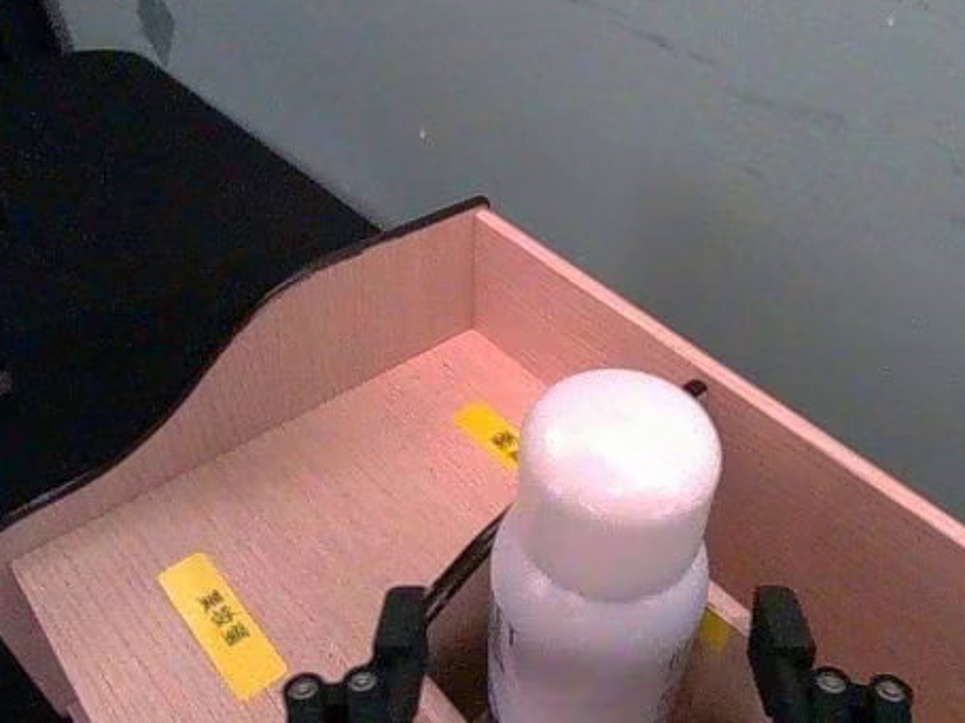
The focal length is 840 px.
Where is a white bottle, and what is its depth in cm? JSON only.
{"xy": [601, 552], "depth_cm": 13.9}
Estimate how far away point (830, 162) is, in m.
0.290
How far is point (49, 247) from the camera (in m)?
0.486
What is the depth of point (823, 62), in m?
0.275
